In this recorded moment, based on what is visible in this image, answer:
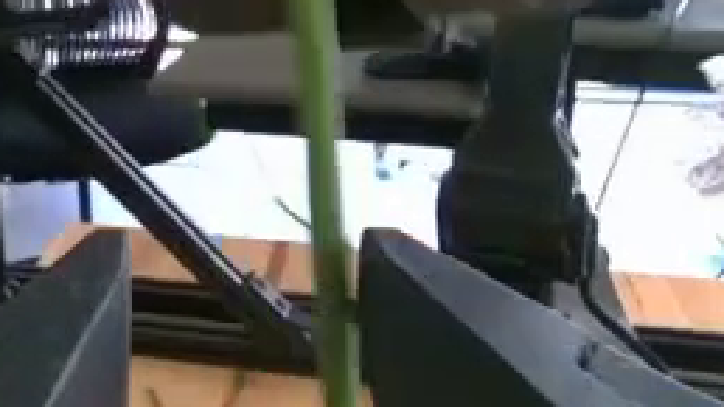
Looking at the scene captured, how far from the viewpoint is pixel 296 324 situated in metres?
0.62

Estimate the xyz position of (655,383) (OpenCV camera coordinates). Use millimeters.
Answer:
(21, 13, 75)

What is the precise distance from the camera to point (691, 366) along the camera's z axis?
642 mm

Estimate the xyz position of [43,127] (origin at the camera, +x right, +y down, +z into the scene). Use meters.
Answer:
(-0.204, -0.048, 0.557)

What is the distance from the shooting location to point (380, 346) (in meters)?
0.10

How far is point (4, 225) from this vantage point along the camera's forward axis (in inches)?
23.67

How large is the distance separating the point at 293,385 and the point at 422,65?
1.428 feet

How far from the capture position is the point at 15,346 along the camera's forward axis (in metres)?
0.07

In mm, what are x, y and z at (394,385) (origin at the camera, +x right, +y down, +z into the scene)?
(3, 18, 98)

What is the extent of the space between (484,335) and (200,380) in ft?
1.79

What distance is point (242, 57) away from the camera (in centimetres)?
105.4

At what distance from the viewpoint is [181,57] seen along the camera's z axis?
1056mm

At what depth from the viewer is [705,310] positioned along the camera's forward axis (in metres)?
0.70

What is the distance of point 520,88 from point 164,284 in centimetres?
29.5

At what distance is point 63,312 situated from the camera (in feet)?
0.26
